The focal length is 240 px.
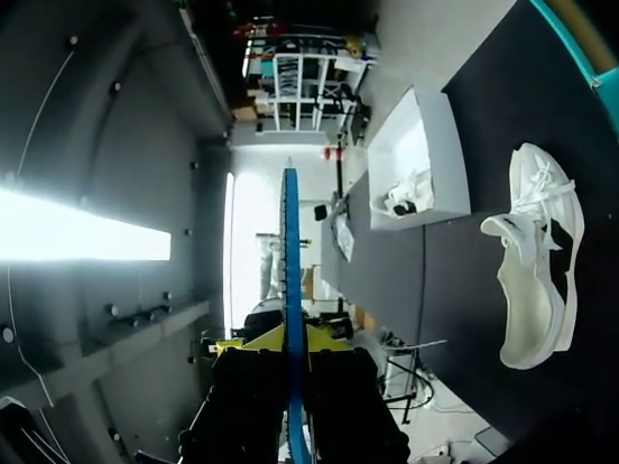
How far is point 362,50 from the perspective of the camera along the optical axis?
2479 mm

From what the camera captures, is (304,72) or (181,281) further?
(181,281)

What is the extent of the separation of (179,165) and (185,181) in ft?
1.260

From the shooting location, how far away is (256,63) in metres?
3.563

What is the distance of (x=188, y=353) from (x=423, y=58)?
6013mm

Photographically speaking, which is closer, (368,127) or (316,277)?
(368,127)

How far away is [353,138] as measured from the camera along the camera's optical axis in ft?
12.466

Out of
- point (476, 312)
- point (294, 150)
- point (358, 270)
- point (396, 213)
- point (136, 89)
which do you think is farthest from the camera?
point (294, 150)

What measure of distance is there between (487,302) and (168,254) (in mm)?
2648

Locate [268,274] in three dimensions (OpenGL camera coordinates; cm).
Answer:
(-29.1, -29.9, -166.1)

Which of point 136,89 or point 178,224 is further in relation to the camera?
point 178,224

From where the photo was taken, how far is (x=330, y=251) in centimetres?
226.2

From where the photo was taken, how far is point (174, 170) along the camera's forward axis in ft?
12.211

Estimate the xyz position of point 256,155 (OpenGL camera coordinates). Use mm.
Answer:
(-1181, 1738, -5067)

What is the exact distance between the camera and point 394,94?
2318 mm

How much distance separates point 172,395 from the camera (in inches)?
122.14

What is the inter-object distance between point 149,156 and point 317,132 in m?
3.509

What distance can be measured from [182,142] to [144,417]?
489.8cm

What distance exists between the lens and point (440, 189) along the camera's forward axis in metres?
0.395

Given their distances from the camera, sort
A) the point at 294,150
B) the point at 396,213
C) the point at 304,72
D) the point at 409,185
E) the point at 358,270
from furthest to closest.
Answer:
the point at 294,150 → the point at 304,72 → the point at 358,270 → the point at 396,213 → the point at 409,185

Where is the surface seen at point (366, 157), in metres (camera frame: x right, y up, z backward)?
(0.907, 1.190, -3.594)

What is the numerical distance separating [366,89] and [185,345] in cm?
577.0

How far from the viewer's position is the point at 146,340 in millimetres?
2296
